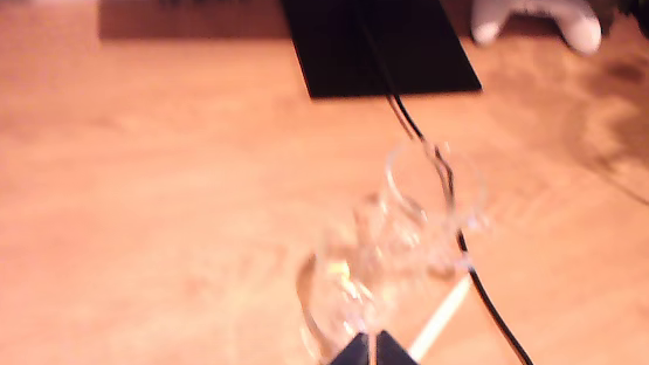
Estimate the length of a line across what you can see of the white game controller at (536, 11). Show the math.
Physical size ≈ 14.8 cm
Endpoints: (472, 6), (597, 17)
Apparent size = √((597 − 472)² + (17 − 6)²) = 125 px
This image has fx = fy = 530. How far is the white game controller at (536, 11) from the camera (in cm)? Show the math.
Distance = focal length × physical size / apparent size = 530 × 14.8 / 125 = 62.8 cm
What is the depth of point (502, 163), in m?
0.510
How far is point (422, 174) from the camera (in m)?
0.481
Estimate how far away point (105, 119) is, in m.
0.444
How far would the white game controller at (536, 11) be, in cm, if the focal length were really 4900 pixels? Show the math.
Distance = focal length × physical size / apparent size = 4900 × 14.8 / 125 = 580.2 cm
